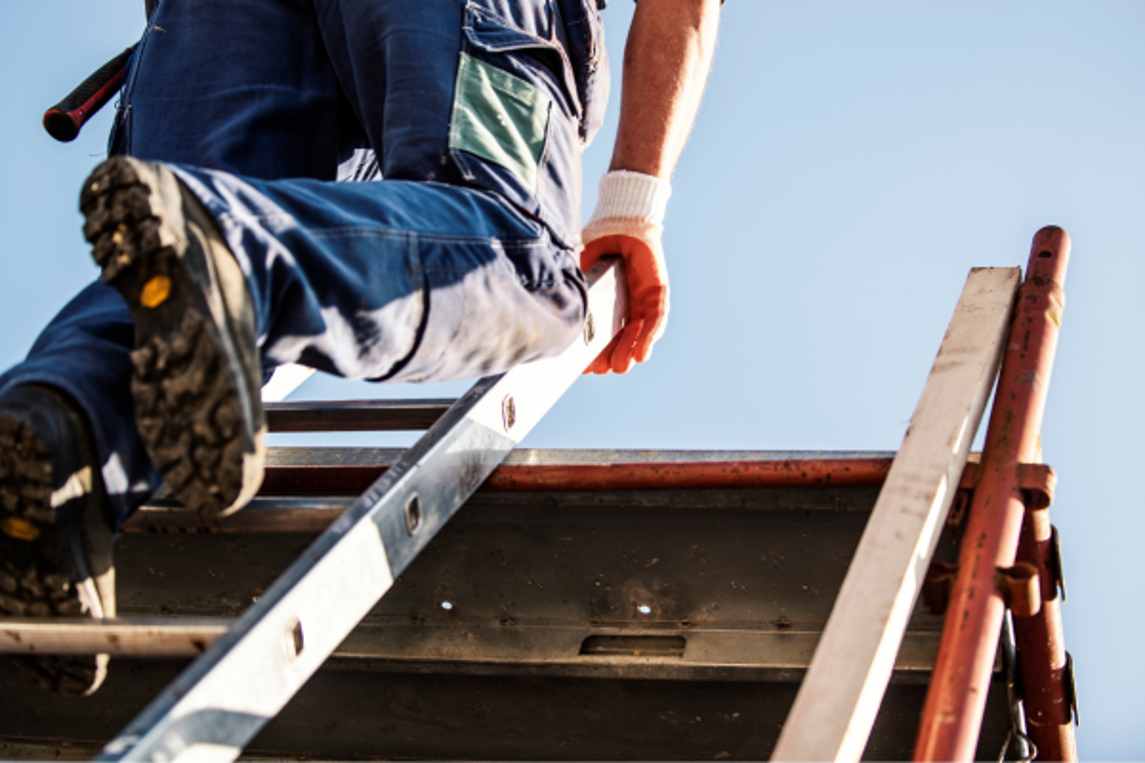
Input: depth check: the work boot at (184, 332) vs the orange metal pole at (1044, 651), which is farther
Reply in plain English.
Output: The orange metal pole is the more distant one.
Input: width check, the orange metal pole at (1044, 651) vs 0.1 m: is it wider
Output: No
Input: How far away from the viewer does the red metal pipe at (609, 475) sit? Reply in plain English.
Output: 1.4 m or so.
